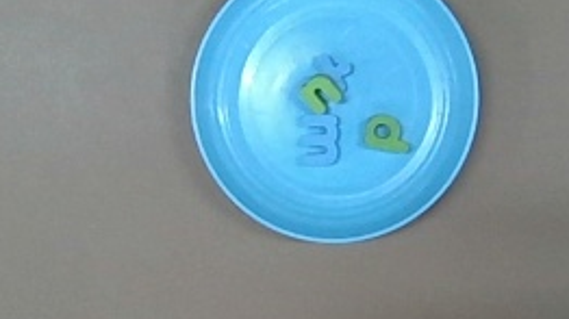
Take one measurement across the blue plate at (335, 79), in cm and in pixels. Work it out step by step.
True size ≈ 19.8 cm
Edges: (192, 98), (476, 98)
Size in the image = 476 − 192 = 284 px
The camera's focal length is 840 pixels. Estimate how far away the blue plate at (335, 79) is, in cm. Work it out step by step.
Distance from the camera = focal length × true size ÷ size in the image = 840 × 19.8 ÷ 284 = 58.6 cm
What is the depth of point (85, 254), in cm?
62.0
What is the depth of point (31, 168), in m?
0.614
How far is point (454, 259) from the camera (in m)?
0.614
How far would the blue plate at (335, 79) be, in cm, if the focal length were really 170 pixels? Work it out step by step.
Distance from the camera = focal length × true size ÷ size in the image = 170 × 19.8 ÷ 284 = 11.9 cm
